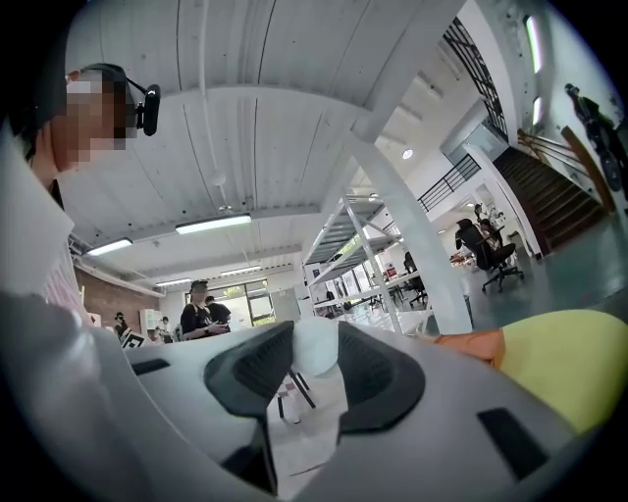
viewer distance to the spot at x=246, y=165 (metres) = 1.82
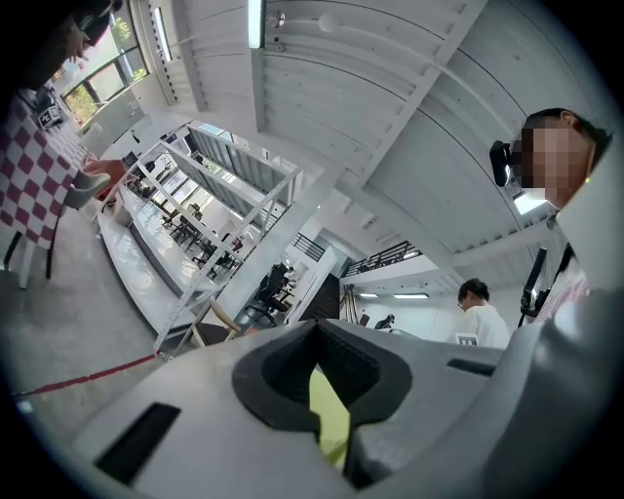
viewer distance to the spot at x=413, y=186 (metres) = 1.74
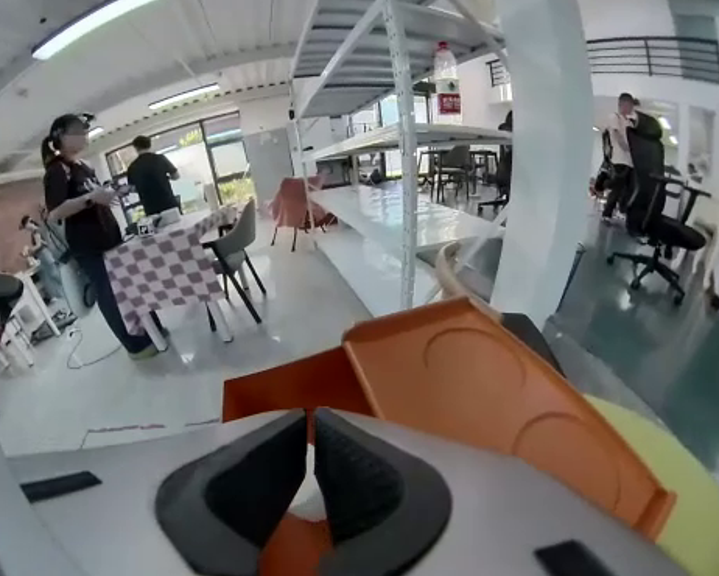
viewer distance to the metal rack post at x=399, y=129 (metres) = 0.69
